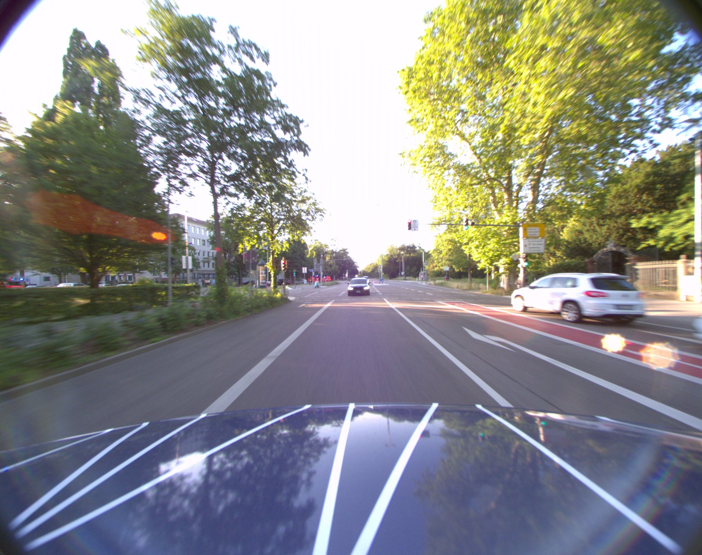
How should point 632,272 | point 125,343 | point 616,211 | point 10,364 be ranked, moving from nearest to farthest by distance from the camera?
point 10,364 < point 125,343 < point 632,272 < point 616,211

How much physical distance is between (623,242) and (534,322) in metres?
30.8

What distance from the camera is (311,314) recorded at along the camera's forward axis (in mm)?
11524

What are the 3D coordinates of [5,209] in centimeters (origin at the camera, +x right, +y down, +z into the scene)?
(-1166, -238, 829)

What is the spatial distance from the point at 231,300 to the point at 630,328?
14255mm

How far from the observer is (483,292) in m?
23.0

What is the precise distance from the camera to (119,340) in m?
6.04

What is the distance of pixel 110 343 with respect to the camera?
17.4 feet

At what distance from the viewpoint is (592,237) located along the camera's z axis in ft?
98.0

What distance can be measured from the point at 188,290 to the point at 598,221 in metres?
43.6

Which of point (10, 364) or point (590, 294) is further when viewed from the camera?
point (590, 294)

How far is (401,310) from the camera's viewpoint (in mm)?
11640

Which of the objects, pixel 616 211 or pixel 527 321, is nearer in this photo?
pixel 527 321

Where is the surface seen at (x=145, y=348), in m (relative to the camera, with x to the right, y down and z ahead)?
(-5.08, 1.67, 6.05)

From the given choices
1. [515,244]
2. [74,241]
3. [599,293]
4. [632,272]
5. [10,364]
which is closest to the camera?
[10,364]

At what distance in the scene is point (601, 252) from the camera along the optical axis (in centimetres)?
2521

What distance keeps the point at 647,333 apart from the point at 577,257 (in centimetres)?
3260

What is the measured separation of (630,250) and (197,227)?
85823 mm

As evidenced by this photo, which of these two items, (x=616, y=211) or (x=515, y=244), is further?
(x=616, y=211)

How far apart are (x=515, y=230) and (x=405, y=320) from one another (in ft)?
60.6

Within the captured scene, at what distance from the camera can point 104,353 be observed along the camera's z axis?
5253 mm

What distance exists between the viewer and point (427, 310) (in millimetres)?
11830

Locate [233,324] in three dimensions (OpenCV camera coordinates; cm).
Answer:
(-466, 173, 963)
